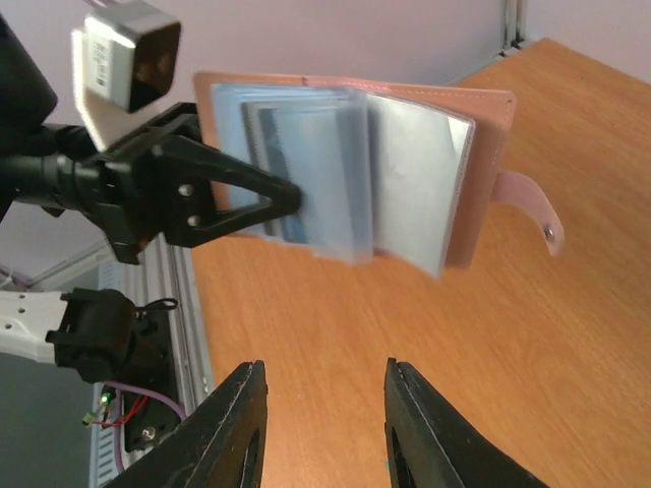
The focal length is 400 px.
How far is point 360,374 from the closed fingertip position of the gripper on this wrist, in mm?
363

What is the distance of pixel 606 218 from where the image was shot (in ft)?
1.48

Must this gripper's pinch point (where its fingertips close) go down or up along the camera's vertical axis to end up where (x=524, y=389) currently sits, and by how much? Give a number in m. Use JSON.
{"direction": "down", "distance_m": 0.108}

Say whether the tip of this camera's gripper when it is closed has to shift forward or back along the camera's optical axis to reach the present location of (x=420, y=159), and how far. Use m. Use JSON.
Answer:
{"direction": "forward", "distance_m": 0.096}

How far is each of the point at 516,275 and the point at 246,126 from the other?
1.190 feet

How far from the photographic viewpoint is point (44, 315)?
40.7 centimetres

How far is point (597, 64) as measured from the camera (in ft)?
1.97

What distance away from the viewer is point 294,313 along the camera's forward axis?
512 millimetres

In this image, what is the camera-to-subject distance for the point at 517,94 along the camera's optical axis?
2.030 feet

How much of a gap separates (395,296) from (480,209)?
28.5 cm

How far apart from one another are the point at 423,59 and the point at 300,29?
23.9 cm

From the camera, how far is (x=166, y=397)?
486mm

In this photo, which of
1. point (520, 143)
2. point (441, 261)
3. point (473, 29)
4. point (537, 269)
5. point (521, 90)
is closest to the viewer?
point (441, 261)

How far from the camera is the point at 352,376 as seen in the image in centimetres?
43.9

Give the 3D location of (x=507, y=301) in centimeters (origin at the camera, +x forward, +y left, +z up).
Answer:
(43.2, -20.0, -6.6)

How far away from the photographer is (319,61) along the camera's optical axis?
650 mm

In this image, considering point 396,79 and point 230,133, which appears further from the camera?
point 396,79

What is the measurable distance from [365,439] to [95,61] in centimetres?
38.3

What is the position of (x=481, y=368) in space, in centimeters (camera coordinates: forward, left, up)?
(40.1, -16.0, -12.8)

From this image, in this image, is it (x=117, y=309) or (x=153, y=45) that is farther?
(x=117, y=309)

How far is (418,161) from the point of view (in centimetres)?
19.2

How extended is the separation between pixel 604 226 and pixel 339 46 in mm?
462

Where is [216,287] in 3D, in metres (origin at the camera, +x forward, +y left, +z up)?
(0.584, 0.155, -0.067)

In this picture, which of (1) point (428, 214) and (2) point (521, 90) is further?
(2) point (521, 90)

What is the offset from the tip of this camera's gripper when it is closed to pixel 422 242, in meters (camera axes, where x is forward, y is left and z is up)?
(0.117, -0.052, 0.033)

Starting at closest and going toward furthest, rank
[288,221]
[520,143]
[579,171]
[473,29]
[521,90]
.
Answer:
[288,221], [579,171], [520,143], [521,90], [473,29]

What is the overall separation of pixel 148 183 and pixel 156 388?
37.3 cm
